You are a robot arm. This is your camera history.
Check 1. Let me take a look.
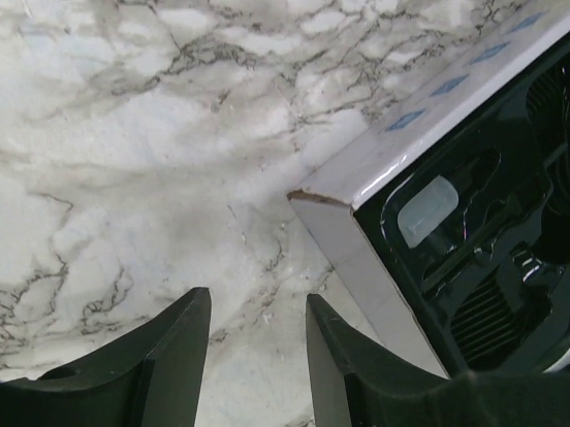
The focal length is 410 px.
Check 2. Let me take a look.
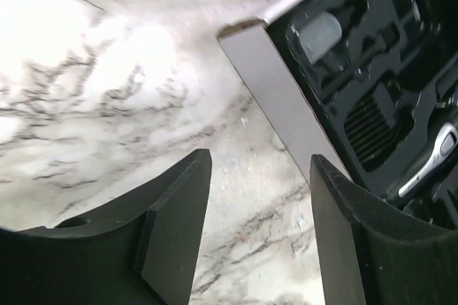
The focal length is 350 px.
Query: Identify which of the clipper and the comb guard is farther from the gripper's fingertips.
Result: The clipper
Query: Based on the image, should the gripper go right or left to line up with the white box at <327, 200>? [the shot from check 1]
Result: Right
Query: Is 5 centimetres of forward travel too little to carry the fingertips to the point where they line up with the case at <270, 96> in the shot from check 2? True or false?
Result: True
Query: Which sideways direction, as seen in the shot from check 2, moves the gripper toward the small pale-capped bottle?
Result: Right
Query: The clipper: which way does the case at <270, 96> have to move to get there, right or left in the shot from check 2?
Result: Right
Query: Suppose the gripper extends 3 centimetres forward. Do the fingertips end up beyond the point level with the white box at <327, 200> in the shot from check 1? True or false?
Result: False
